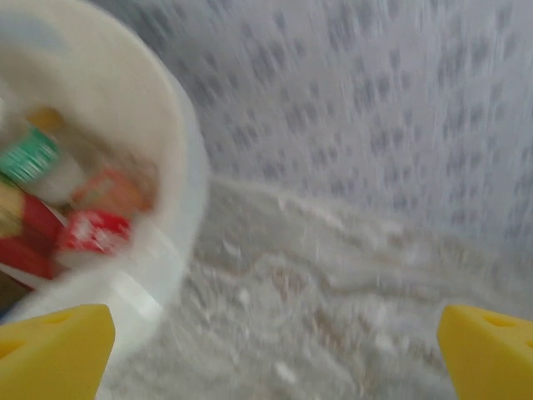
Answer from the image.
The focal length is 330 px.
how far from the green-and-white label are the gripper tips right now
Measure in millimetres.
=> 241 mm
